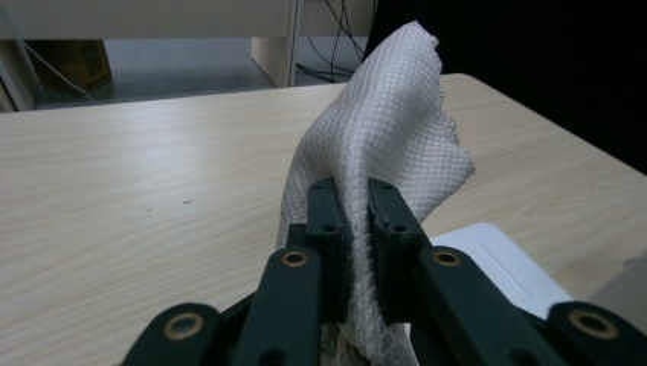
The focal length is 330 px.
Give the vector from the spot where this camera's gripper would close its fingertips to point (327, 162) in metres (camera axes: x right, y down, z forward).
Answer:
(-0.008, -0.015, 0.008)

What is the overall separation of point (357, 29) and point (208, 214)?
175.0cm

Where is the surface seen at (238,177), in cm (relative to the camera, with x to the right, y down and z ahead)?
(-9.0, -0.7, 35.2)

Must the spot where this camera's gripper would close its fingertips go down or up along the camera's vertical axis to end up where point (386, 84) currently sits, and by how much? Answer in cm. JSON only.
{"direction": "up", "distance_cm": 4.5}

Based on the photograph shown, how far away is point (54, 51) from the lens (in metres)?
1.447

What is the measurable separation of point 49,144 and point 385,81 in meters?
0.382

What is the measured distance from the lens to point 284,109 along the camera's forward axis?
1.563 ft

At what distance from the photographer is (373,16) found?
5.312 ft

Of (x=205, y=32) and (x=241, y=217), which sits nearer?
(x=241, y=217)

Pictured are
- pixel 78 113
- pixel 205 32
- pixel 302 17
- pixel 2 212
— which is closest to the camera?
pixel 2 212

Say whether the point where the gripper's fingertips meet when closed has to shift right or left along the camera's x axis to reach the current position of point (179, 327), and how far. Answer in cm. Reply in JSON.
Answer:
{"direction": "left", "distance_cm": 3.4}

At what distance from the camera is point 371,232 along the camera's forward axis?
0.299ft

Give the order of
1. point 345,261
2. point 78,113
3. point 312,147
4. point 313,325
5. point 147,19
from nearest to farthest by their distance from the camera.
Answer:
point 313,325 < point 345,261 < point 312,147 < point 78,113 < point 147,19

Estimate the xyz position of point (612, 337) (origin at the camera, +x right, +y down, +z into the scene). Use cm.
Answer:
(4.5, 2.4, 5.2)

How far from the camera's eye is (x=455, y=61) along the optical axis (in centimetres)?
145.0

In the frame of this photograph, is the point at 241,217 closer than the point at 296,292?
No

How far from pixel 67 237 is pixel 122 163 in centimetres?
9.8

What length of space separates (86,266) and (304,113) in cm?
31.8

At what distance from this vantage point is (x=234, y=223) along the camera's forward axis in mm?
304

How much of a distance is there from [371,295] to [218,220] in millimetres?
245

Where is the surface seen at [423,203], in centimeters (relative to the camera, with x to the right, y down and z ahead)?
(4.4, 0.9, 14.6)

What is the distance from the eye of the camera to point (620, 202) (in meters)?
0.427

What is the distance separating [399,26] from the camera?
1539 millimetres

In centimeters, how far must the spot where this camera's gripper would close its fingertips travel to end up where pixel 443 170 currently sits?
6.0

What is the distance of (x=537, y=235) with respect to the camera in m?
0.355

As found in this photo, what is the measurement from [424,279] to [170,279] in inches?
9.33
